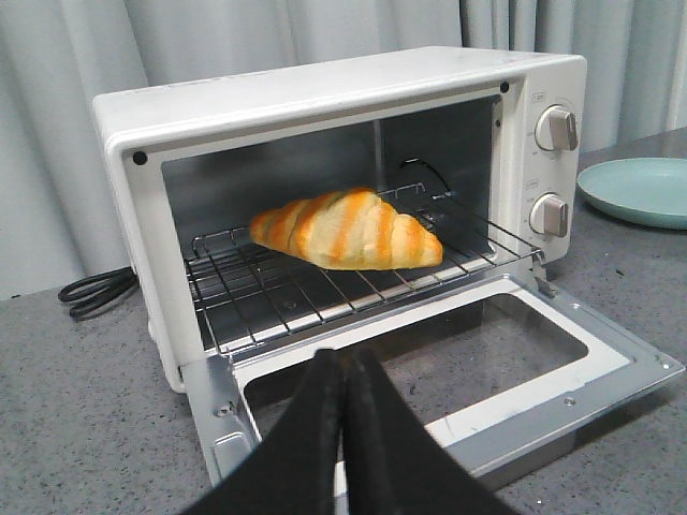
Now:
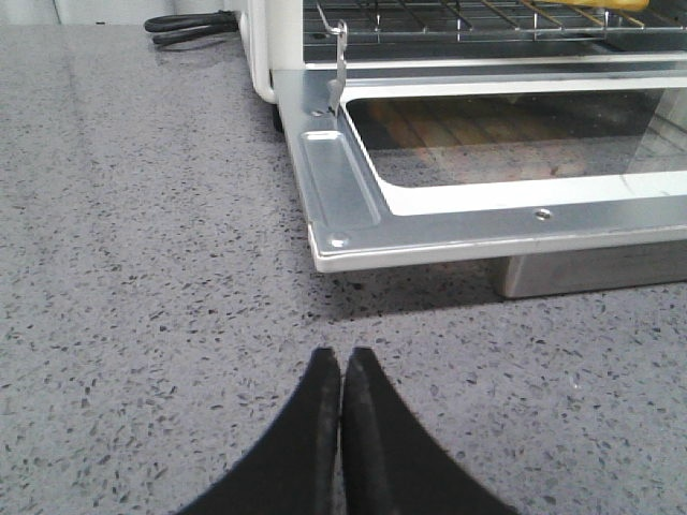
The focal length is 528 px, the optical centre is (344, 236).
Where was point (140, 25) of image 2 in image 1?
[53, 290]
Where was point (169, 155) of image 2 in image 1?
[105, 457]
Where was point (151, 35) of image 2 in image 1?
[67, 305]
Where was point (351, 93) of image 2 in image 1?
[247, 374]
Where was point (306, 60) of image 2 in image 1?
[206, 349]
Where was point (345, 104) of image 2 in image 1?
[242, 391]
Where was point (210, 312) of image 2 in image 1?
out of view
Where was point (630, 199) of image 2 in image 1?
[451, 445]
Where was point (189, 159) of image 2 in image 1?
[123, 457]
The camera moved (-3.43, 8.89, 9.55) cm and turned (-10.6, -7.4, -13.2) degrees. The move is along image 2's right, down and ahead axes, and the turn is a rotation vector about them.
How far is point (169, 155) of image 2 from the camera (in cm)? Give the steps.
Same point in image 1: (105, 457)
Lens distortion: small
Without the rotation = (105, 457) rotated by (10.6, 7.4, 13.2) degrees = (163, 296)
Shift in y = 296 - 155 = 141 px
Pixels from centre = 296 - 236 = 60 px
Depth = (focal length * move down - pixels from centre * move ahead) / shift = (528 * 8.89 - 60 * 9.55) / 141 = (4693.92 - 573) / 141 = 4120.92 / 141 = 29.2 cm
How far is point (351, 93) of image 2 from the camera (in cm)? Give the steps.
Same point in image 1: (247, 374)
Lens distortion: small
Without the rotation = (247, 374) rotated by (10.6, 7.4, 13.2) degrees = (301, 256)
Shift in y = 256 - 93 = 163 px
Pixels from centre = 256 - 236 = 20 px
Depth = (focal length * move down - pixels from centre * move ahead) / shift = (528 * 8.89 - 20 * 9.55) / 163 = (4693.92 - 191) / 163 = 4502.92 / 163 = 27.6 cm
